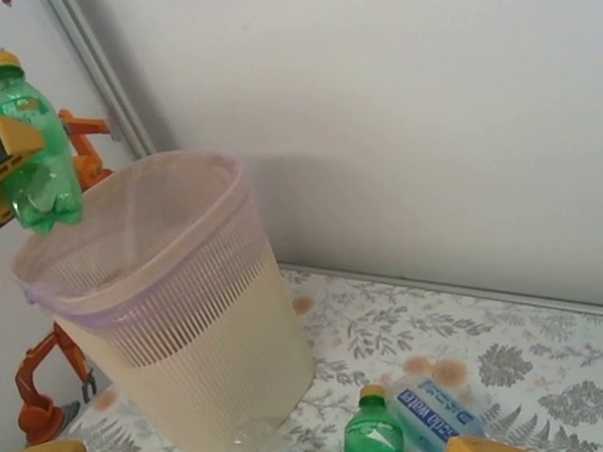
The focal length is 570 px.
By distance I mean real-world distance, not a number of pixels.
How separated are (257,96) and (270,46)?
8.7 centimetres

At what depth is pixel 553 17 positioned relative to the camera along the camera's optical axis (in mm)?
556

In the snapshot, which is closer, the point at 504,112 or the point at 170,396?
the point at 170,396

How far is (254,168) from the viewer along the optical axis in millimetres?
925

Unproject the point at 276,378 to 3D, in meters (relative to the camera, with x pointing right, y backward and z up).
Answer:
(-0.030, -0.654, -0.179)

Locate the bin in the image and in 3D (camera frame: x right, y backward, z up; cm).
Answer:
(203,335), at (-9.9, -55.9, -11.0)

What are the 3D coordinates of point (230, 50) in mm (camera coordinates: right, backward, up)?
(-100, -799, 244)

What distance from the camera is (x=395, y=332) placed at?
747 millimetres

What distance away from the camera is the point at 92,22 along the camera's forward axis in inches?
34.46

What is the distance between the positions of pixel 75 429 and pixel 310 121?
56.5 centimetres

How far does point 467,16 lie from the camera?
597 mm

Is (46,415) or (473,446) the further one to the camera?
(46,415)

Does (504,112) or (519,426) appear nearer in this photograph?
(519,426)

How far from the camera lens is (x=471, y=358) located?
2.201ft

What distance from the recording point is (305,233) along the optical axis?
3.132 feet

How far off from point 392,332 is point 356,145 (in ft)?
0.83

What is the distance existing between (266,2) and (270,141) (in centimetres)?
21.1

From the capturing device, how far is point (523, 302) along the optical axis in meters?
0.72
